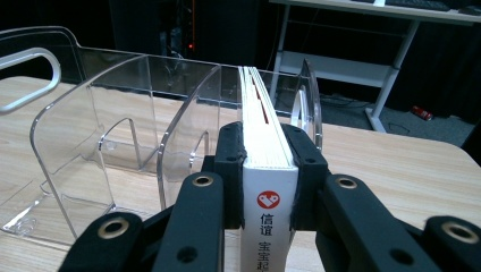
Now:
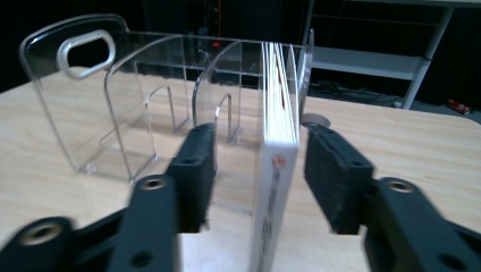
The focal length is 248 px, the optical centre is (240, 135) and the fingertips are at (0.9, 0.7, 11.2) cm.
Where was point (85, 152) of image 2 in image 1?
[21, 201]
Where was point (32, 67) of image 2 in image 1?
out of view
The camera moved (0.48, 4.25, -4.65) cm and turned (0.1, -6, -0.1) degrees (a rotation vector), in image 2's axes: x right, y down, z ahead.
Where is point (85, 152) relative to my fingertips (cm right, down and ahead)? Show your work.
Match in image 1: (21, 201)
Lens distortion: small
Corrected for the turn = (21, 201) rotated by (-0.1, 6, 0.1) degrees = (63, 196)
Parallax in y = 196 - 152 = 44 px
Pixels from centre = 196 - 135 = 61 px
Depth = (focal length · move down - pixels from centre · move ahead) / parallax = (248 · 4.25 - 61 · (-4.65)) / 44 = (1054 - (-283.65)) / 44 = 1337.65 / 44 = 30.4 cm
Right of the camera = (x - centre x) · depth / focal length = (85 - 240) · 30.4 / 248 = -19.0 cm
Down from the camera = (y - centre y) · depth / focal length = (152 - 135) · 30.4 / 248 = 2.1 cm
From the fingertips = (right, down, depth) - fingertips = (-19.0, 2.1, 30.4) - (0.9, 0.7, 11.2) = (-19.9, 1.4, 19.2) cm
Is that point where the fingertips would close? no
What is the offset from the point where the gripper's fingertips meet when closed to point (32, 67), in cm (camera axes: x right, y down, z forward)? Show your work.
Match in image 1: out of view, so can't triangulate
Estimated depth ≈ 21.5 cm
Right of the camera ≈ -18.3 cm
Down from the camera ≈ -6.0 cm
From the fingertips = (right, down, depth) - fingertips = (-18.3, -6.0, 21.5) - (0.9, 0.7, 11.2) = (-19.2, -6.7, 10.3) cm
Is that point where the fingertips would close? no
